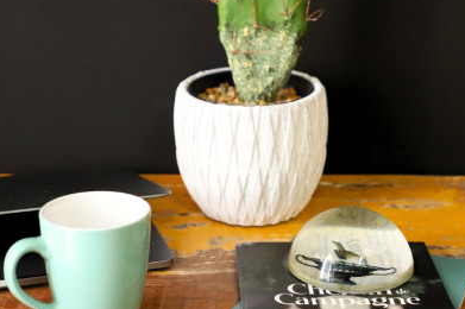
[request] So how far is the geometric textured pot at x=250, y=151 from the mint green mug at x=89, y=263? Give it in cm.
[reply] approx. 22.7 centimeters
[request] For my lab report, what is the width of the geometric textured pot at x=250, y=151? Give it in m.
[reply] approx. 0.129 meters
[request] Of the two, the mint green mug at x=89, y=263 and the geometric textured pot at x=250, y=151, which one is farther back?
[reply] the geometric textured pot
